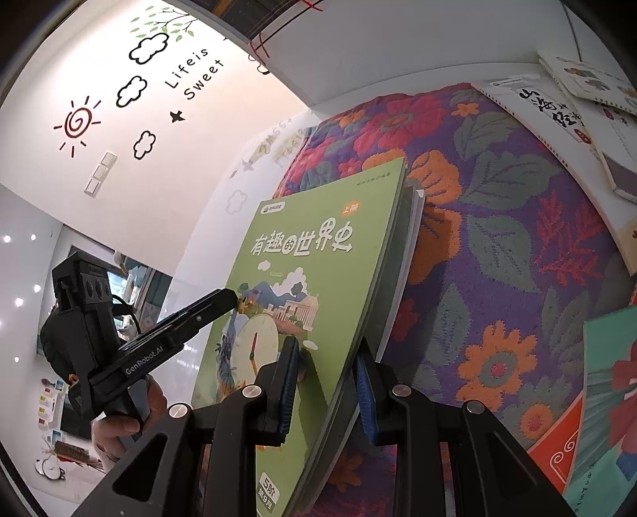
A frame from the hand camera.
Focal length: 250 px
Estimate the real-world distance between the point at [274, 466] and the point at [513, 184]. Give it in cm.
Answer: That's roughly 22.5 cm.
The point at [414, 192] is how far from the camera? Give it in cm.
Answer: The depth is 13.9 cm.
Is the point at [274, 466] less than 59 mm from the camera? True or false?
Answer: False
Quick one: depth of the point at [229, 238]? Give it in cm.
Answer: 35.8 cm from the camera.
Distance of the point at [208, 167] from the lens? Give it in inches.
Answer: About 49.0 in from the camera.
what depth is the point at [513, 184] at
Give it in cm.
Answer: Somewhere near 11.0 cm.
